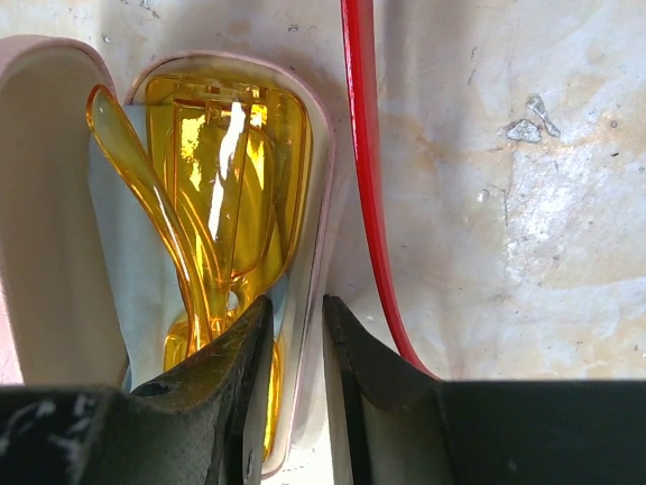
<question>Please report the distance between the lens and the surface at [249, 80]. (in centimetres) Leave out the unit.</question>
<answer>12.4</answer>
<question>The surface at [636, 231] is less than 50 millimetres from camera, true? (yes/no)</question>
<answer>No</answer>
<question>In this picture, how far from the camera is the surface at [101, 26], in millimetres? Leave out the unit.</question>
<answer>134</answer>
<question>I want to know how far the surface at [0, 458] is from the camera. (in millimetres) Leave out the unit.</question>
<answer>30</answer>
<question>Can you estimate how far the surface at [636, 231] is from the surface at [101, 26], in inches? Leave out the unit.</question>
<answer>6.6</answer>
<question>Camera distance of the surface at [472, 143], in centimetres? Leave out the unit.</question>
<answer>12.0</answer>
